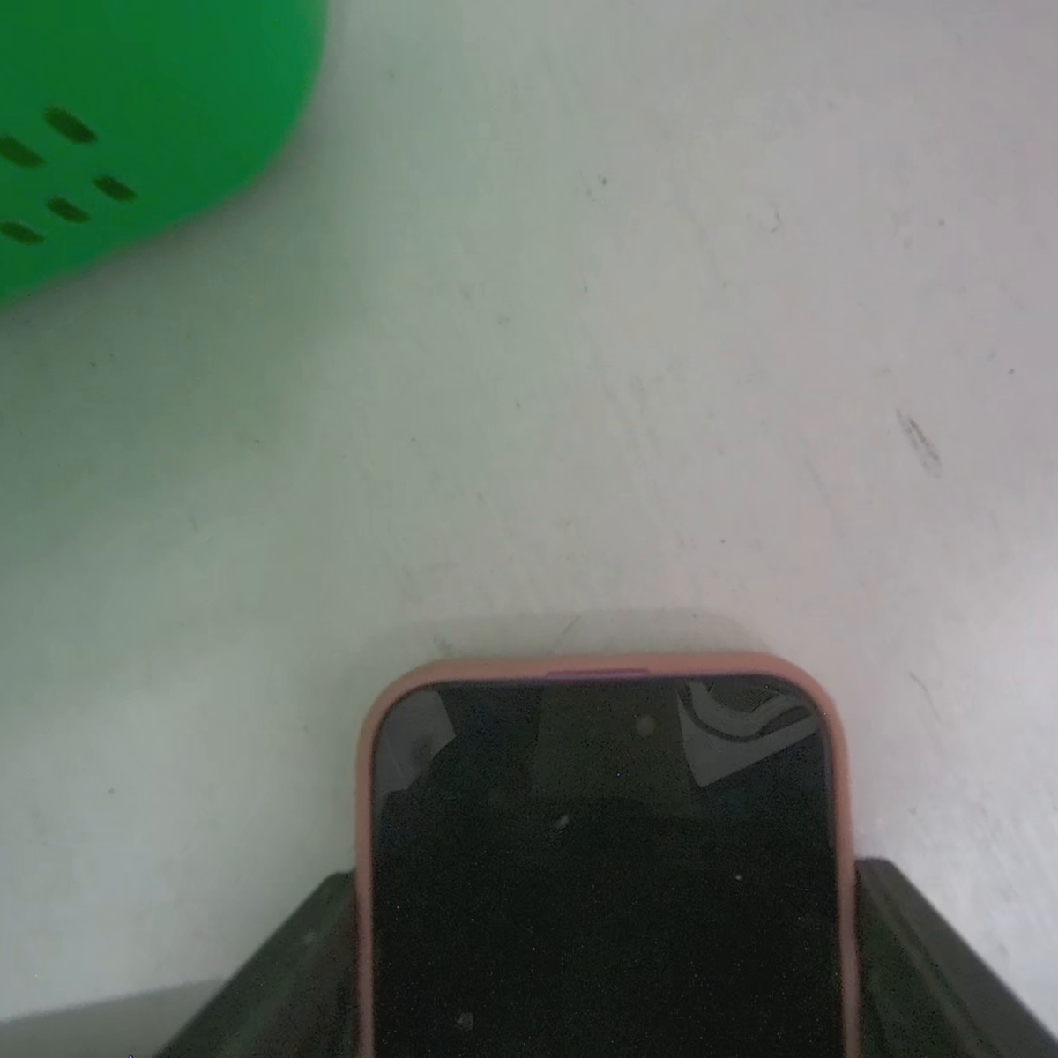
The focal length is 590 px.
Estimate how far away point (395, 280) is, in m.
0.104
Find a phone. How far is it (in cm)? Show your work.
Position in the image: (603, 872)
Edges: (358, 855), (852, 855)
Apparent span = 852 - 358 = 494 px
True span ≈ 7.0 cm
Depth = focal length · true span / apparent span = 590 · 7.0 / 494 = 8.4 cm
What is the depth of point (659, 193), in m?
0.104
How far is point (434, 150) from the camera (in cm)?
10.5
